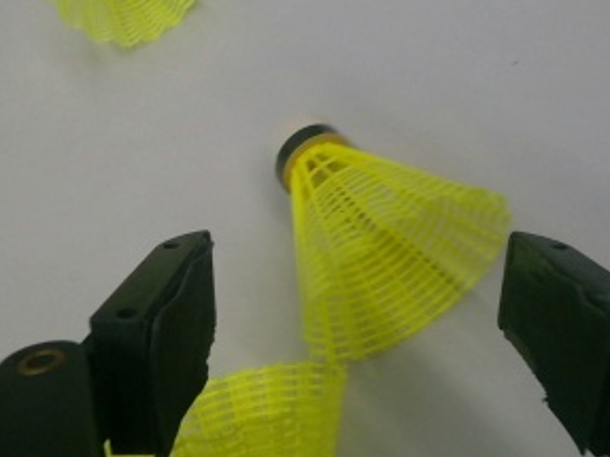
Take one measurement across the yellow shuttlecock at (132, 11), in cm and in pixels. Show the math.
Physical size ≈ 5.2 cm
Edges: (58, 11), (185, 11)
Apparent size = 185 − 58 = 127 px
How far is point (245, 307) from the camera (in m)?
0.164
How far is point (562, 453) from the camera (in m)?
0.139
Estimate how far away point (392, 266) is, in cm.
16.3
